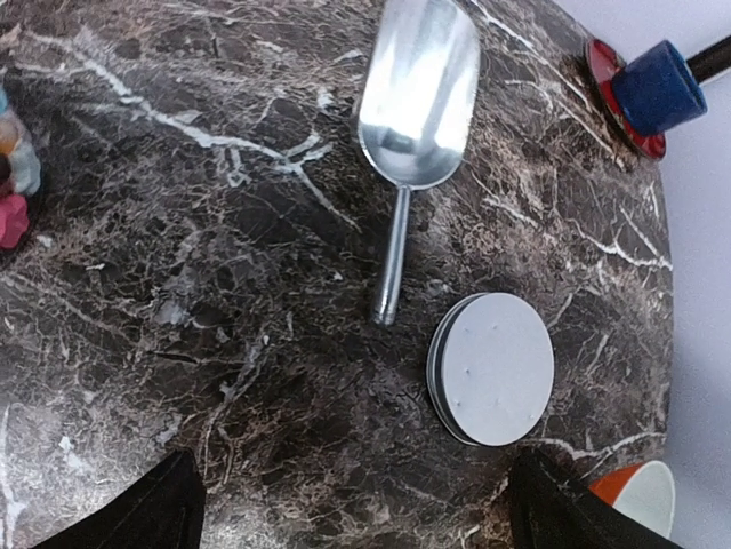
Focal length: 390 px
Reaching the scoop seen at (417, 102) means the fingers travel 2.8 cm right, 8.7 cm up and 12.6 cm forward.
Relative to where the gripper currently aims, the blue cup seen at (658, 94) lies 30.5 cm right and 13.0 cm up.
